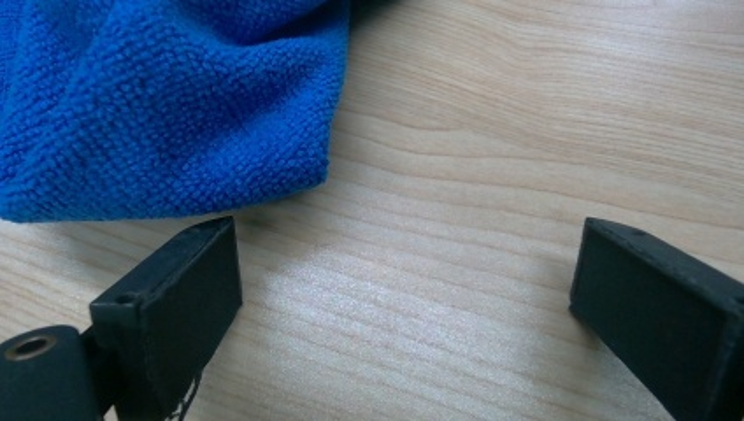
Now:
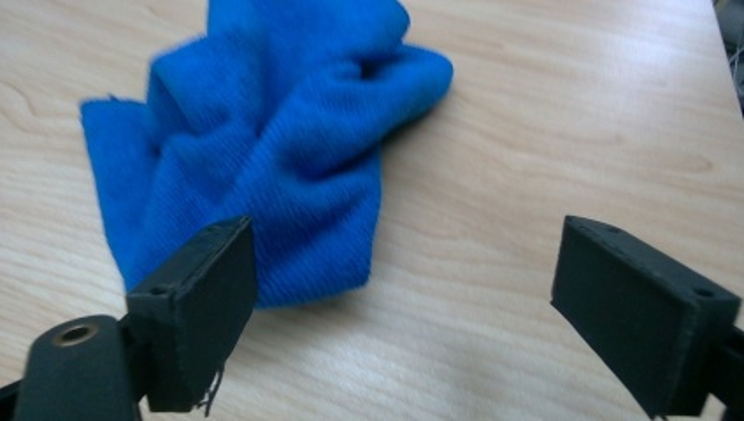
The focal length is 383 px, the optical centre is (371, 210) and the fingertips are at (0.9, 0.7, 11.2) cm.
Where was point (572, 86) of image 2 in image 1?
out of view
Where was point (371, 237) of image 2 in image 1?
[328, 117]
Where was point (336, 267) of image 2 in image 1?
[276, 154]
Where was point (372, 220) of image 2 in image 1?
[330, 94]
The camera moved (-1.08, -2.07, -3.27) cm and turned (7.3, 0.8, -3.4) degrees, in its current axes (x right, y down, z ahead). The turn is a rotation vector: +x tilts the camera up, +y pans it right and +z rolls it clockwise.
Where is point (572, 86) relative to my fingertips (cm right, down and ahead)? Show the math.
Match in image 1: out of view, so can't triangulate
Depth ≈ 22.2 cm
Right of the camera = (x - centre x) * depth / focal length = (572 - 371) * 22.2 / 383 = 11.7 cm
Down from the camera = (y - centre y) * depth / focal length = (86 - 210) * 22.2 / 383 = -7.2 cm
Offset = (right, down, depth) - fingertips = (11.7, -7.2, 22.2) - (0.9, 0.7, 11.2) = (10.8, -7.9, 11.0) cm
Between the fingers? no
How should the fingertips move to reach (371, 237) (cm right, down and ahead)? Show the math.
Match in image 1: (328, 117)
Lens distortion: small
Corrected for the turn = (328, 117) rotated by (-7.3, -0.8, 3.4) degrees = (328, 165)
Parallax in y = 165 - 237 = -72 px
Pixels from centre = 165 - 210 = -45 px
Depth = (focal length * move down - pixels from centre * move ahead) / parallax = (383 * (-2.07) - (-45) * (-3.27)) / (-72) = (-792.81 - 147.15) / (-72) = -939.96 / (-72) = 13.1 cm
Right of the camera = (x - centre x) * depth / focal length = (371 - 371) * 13.1 / 383 = 0.0 cm
Down from the camera = (y - centre y) * depth / focal length = (237 - 210) * 13.1 / 383 = 0.9 cm
Offset = (right, down, depth) - fingertips = (0.0, 0.9, 13.1) - (0.9, 0.7, 11.2) = (-0.9, 0.2, 1.9) cm
Between the fingers? no
